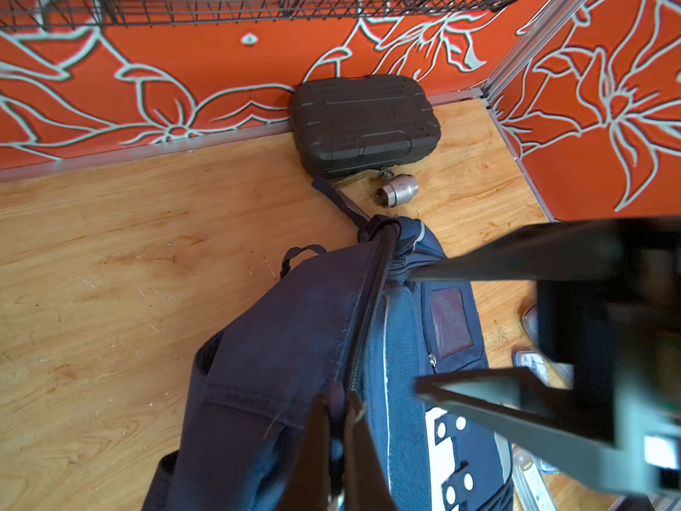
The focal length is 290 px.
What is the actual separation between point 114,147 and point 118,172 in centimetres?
5.0

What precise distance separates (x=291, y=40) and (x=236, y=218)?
9.63 inches

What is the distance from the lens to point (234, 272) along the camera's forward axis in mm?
403

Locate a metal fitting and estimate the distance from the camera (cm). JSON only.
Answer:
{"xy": [397, 190], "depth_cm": 46.9}

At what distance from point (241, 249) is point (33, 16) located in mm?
292

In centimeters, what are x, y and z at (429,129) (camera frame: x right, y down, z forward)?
(15.1, -20.2, 48.7)

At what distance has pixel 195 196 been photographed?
41.5 cm

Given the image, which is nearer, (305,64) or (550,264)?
(550,264)

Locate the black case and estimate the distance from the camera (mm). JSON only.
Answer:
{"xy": [361, 124], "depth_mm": 450}

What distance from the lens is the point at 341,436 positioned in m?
0.07

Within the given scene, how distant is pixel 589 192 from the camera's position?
23.49 inches

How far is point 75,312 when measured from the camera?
339 mm

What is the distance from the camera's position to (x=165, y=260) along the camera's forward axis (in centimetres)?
38.2

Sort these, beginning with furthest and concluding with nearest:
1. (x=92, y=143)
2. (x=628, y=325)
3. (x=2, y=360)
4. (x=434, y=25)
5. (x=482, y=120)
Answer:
(x=482, y=120) > (x=434, y=25) > (x=92, y=143) > (x=2, y=360) > (x=628, y=325)

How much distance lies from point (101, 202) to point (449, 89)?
69.1 centimetres

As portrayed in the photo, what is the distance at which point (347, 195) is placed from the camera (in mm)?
480

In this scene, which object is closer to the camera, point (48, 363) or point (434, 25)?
point (48, 363)

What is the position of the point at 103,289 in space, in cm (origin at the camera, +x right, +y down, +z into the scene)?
(-29.8, 4.0, 35.3)

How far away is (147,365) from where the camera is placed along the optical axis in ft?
1.14
